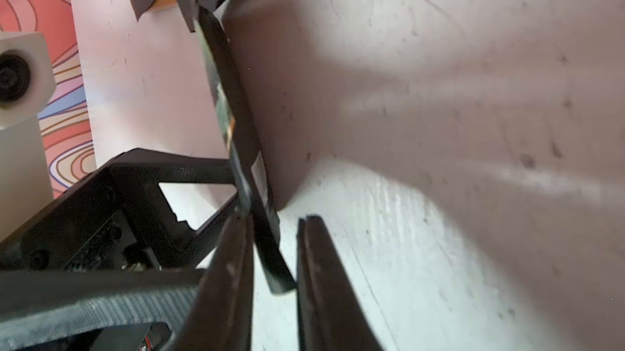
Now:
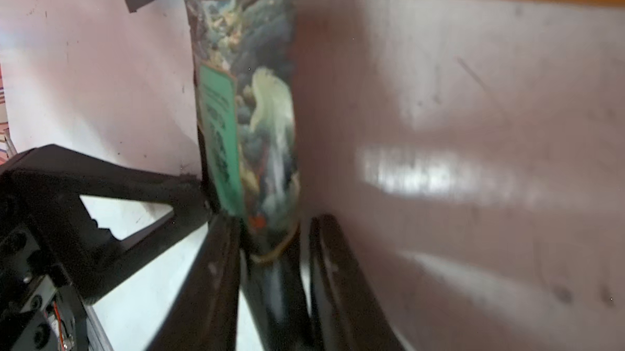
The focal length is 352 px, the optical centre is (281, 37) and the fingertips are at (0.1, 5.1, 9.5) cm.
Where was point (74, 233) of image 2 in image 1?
[158, 218]
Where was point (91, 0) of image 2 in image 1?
[160, 36]
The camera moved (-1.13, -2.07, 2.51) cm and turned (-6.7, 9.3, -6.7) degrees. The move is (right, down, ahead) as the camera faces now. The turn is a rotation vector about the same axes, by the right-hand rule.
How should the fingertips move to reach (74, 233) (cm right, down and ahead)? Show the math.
Same point in image 1: (158, 218)
Lens distortion: small
Corrected for the turn = (158, 218) rotated by (6.7, -9.3, 6.7) degrees = (79, 161)
Parallax in y = 161 - 233 = -72 px
Pixels from centre = 161 - 37 = 124 px
Depth = (focal length · move down - pixels from centre · move ahead) / parallax = (352 · (-2.07) - 124 · 2.51) / (-72) = (-728.64 - 311.24) / (-72) = -1039.88 / (-72) = 14.4 cm
Right of the camera ≈ -8.5 cm
Down from the camera ≈ 7.5 cm
Offset = (right, down, depth) - fingertips = (-8.5, 7.5, 14.4) - (0.1, 5.1, 9.5) = (-8.6, 2.4, 4.9) cm
Between the fingers? no
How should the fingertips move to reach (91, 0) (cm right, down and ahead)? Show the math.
Same point in image 1: (160, 36)
Lens distortion: small, but non-square pixels can throw off triangulation
Estimated depth ≈ 20.9 cm
Right of the camera ≈ -11.2 cm
Down from the camera ≈ -2.0 cm
Offset = (right, down, depth) - fingertips = (-11.2, -2.0, 20.9) - (0.1, 5.1, 9.5) = (-11.3, -7.1, 11.4) cm
Between the fingers? no
